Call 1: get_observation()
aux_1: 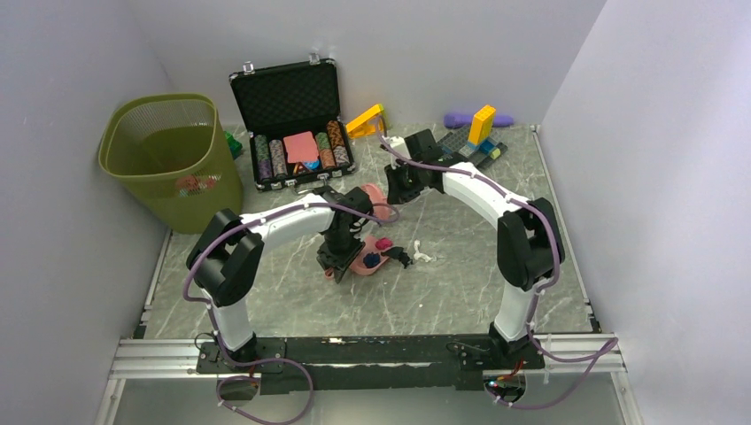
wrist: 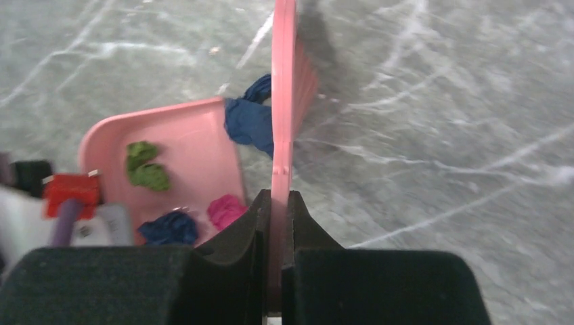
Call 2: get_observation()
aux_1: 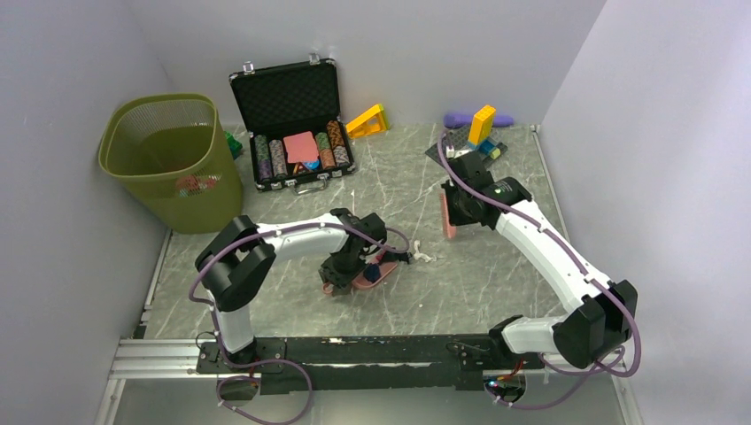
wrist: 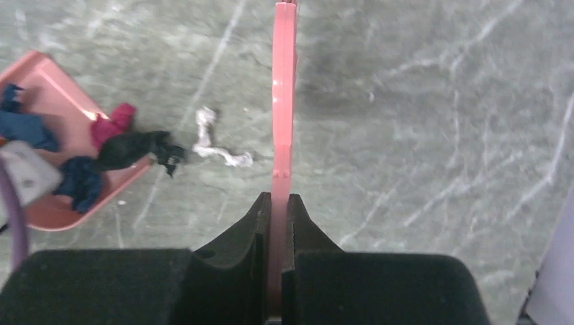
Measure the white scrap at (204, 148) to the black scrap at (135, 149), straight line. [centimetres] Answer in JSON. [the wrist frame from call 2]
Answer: {"result_cm": 6.5}
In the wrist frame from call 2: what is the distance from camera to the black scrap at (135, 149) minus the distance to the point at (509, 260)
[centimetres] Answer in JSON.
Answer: {"result_cm": -8.5}
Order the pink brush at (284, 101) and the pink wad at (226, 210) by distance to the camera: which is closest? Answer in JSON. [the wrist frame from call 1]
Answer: {"result": "pink brush"}
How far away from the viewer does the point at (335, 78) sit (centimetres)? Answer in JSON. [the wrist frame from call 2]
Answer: {"result_cm": 29.6}
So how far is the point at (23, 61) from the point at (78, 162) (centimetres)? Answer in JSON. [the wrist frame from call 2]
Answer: {"result_cm": 10.2}
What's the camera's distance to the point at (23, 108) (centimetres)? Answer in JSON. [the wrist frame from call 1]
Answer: {"result_cm": 31.5}
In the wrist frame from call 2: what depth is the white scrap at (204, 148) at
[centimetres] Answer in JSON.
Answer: {"result_cm": 30.8}
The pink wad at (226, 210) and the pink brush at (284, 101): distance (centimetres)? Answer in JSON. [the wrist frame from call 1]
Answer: {"result_cm": 14.7}
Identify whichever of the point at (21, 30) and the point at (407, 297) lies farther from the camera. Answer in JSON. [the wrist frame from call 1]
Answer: {"result": "point at (21, 30)"}
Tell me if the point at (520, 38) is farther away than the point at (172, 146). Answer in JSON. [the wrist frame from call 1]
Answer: {"result": false}
